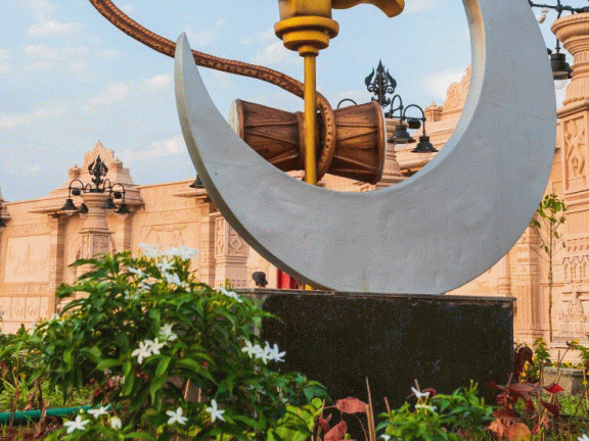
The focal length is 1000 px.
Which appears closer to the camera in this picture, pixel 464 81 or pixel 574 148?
pixel 574 148

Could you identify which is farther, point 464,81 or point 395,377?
point 464,81

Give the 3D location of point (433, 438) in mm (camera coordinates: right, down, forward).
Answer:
(300, 471, 2232)

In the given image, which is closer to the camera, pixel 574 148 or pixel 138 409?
pixel 138 409

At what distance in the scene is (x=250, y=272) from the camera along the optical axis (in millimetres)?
21585

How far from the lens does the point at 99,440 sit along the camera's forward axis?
7.47 ft

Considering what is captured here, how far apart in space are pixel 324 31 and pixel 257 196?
3.68 feet

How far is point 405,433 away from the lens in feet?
7.45

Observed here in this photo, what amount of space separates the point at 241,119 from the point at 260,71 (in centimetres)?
58

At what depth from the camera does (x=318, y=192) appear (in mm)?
4864

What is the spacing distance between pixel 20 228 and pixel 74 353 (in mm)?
26757

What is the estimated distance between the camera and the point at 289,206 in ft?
15.8

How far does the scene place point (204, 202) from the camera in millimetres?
22670

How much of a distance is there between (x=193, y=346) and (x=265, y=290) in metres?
2.66

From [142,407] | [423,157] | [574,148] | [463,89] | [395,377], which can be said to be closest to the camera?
[142,407]

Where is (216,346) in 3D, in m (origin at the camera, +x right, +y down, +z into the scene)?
(-0.19, 0.29, 2.38)

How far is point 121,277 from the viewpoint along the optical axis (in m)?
2.43

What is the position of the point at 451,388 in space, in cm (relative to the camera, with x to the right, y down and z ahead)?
(75, 80, 493)

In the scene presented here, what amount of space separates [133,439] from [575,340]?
8.26 meters

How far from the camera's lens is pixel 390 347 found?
483cm

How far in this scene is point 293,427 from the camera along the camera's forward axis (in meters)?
3.91

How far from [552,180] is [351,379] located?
14574 mm

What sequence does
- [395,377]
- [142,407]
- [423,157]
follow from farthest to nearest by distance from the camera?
[423,157] > [395,377] > [142,407]
